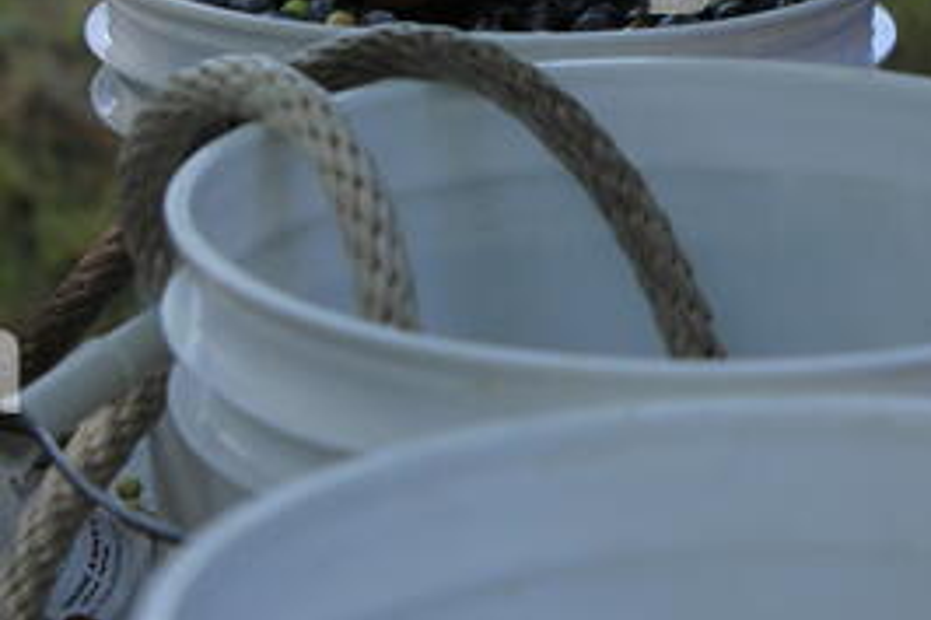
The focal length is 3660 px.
Would a 3 centimeters slot accommodate the braided rope at [558, 141] widthwise? -> Yep.
Determine the distance from the bucket rim at [505, 36] to the braided rope at [558, 141]. A rough figure will do. -> 9 centimeters.
What distance separates the bucket rim at [505, 36] from the camera? A rough figure will do. -> 100 centimeters.
Camera-to-braided rope at [558, 141] range? A rough figure will do. -> 91 centimeters.
